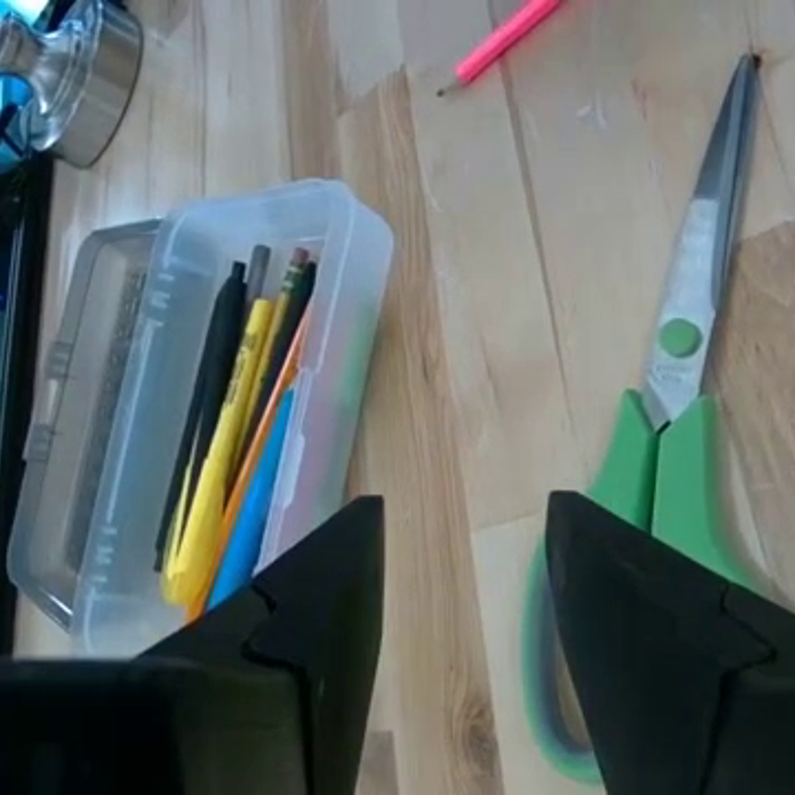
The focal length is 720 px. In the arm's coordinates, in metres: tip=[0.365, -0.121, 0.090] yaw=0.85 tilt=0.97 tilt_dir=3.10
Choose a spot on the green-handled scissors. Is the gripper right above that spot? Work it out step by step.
Green-handled scissors: at (681, 378)
Where the gripper would land: (712, 580)
Gap right in the picture ≈ 0.001 m
Gap up in the picture ≈ 0.052 m
Picture right, in the arm's axes = (cos(yaw), sin(yaw)) = (cos(0.85), sin(0.85)) = (0.660, 0.751)
Picture up, in the arm's axes = (-sin(yaw), cos(yaw)) = (-0.751, 0.660)
Move = gap right * picture right + gap up * picture up = 0.001 * (0.660, 0.751) + 0.052 * (-0.751, 0.660) = (-0.038, 0.035) m
Goal = tip + move = (0.365, -0.121) + (-0.038, 0.035) = (0.327, -0.086) m
Distance to move = sqrt((-0.038)^2 + 0.035^2) = 0.052 m
Lined up (within 0.02 m)? 0.052 >= 0.02, so no
